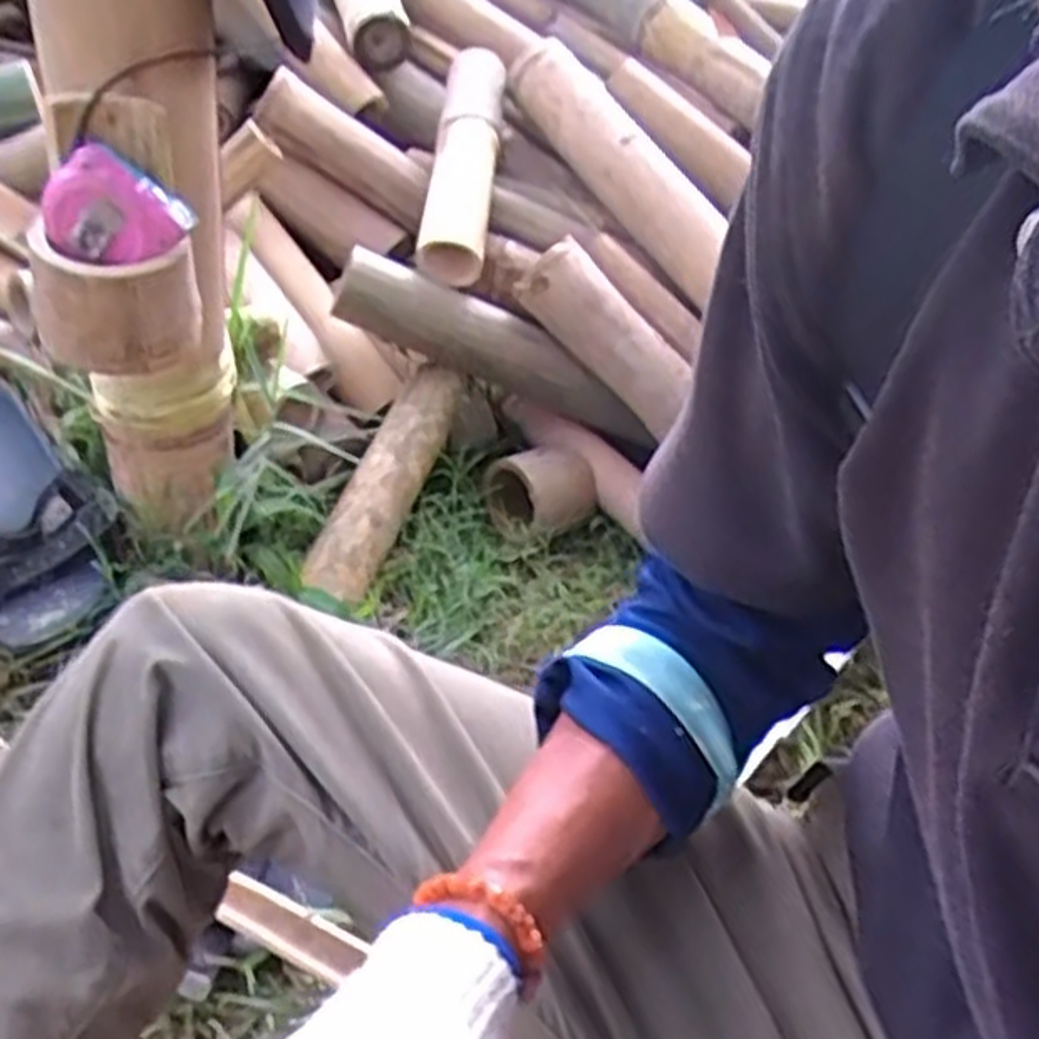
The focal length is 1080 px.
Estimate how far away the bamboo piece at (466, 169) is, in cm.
107.4
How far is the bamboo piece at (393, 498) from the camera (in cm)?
98.1
